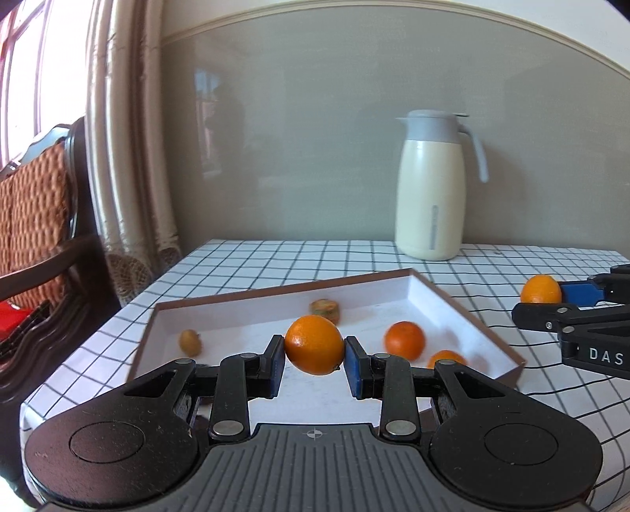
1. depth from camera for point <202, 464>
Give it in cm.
4.9 cm from the camera.
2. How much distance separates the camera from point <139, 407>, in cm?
Maybe 6.2 cm.
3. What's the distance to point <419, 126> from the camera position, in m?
It's about 0.447 m away.
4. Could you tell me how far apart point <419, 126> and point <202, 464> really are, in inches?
Close to 21.1 in.
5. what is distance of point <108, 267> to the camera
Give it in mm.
I'd say 622 mm.
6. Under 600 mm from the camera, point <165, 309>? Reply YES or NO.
YES
